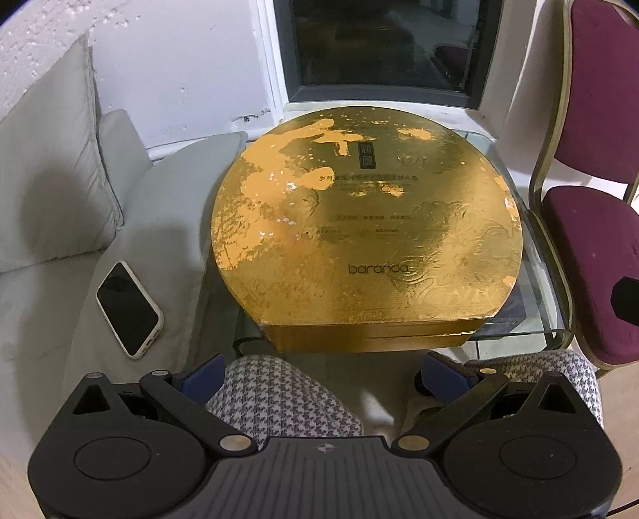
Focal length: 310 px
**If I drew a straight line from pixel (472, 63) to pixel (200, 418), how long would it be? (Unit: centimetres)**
around 80.5 centimeters

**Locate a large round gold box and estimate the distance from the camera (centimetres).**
(364, 224), 31.0 centimeters

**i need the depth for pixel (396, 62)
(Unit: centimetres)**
around 58.7 centimeters

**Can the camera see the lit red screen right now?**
no

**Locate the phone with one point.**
(128, 309)

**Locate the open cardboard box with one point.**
I can't tell, because I don't see any open cardboard box.

